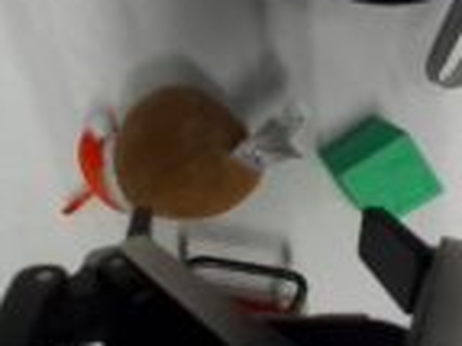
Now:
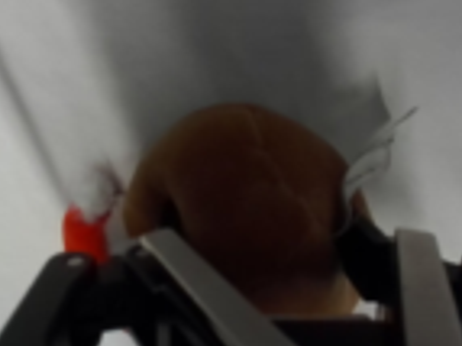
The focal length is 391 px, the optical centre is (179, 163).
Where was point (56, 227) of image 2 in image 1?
[74, 144]
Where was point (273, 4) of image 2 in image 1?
[212, 33]
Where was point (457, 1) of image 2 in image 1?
[305, 46]
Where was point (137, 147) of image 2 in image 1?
[128, 101]
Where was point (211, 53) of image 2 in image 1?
[177, 54]
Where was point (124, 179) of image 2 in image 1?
[118, 120]
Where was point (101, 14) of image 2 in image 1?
[119, 23]
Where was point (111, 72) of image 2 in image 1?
[119, 56]
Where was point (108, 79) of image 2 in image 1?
[117, 59]
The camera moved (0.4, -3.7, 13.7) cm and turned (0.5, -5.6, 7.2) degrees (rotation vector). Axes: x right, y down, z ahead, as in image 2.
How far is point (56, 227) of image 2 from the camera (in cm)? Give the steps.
In image 1: (74, 144)
Lens distortion: small
Without the rotation = (74, 144) rotated by (-0.5, 5.6, -7.2) degrees = (113, 158)
Shift in y = 158 - 227 = -69 px
Pixels from centre = 158 - 163 = -5 px
Depth = (focal length * move down - pixels from centre * move ahead) / shift = (391 * (-3.7) - (-5) * 13.7) / (-69) = (-1446.7 - (-68.5)) / (-69) = -1378.2 / (-69) = 20.0 cm
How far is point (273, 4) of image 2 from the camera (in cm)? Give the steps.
In image 1: (212, 33)
Lens distortion: small
Without the rotation = (212, 33) rotated by (-0.5, 5.6, -7.2) degrees = (234, 30)
Shift in x = 234 - 273 = -39 px
Pixels from centre = 234 - 179 = 55 px
Depth = (focal length * move right - pixels from centre * move ahead) / shift = (391 * 0.4 - 55 * 13.7) / (-39) = (156.4 - 753.5) / (-39) = -597.1 / (-39) = 15.3 cm
